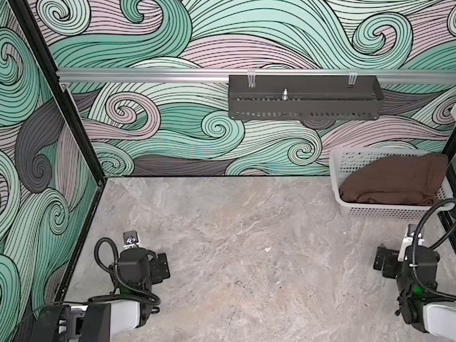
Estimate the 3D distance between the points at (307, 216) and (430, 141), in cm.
50.0
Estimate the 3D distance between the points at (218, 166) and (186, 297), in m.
0.497
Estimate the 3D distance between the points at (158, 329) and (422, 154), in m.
0.997
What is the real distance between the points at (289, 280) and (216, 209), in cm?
34.8
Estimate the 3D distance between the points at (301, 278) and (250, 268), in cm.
14.6
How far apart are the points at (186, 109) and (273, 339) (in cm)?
72.2
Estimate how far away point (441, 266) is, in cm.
101.4
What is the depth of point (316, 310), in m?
0.932
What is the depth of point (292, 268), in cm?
101.6
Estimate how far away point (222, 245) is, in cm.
106.3
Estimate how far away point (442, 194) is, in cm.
108.7
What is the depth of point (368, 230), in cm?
110.7
